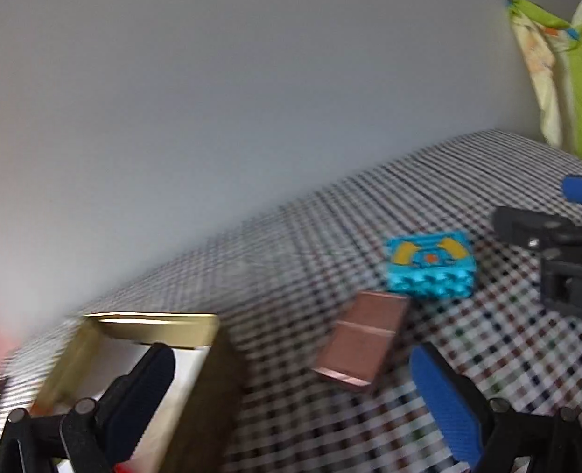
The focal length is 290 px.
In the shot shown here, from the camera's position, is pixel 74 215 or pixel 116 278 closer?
pixel 74 215

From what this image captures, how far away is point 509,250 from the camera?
199mm

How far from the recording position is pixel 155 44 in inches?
10.92

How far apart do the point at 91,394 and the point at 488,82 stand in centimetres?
75.6

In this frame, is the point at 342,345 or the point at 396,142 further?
the point at 396,142

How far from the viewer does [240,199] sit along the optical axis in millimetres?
404

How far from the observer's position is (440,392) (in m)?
0.07

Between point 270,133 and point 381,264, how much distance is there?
23.1cm

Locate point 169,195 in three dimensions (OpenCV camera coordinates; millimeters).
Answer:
(-170, -59, 377)

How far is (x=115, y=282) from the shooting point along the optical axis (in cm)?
41.3

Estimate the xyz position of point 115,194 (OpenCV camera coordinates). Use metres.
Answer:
(-0.249, -0.065, 0.355)

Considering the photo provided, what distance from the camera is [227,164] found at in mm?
377

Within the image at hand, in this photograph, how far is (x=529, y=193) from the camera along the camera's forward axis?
25.1cm

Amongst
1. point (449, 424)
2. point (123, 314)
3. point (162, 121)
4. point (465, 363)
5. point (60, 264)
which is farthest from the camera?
point (60, 264)

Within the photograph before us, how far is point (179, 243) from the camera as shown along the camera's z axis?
0.41 meters

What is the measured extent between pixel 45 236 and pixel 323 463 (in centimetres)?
49.4

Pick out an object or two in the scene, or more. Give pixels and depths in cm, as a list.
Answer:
- block (431,267): 17.9 cm
- gold tin box (192,402): 13.8 cm
- slab (363,342): 16.8 cm

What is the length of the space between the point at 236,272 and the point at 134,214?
0.629ft
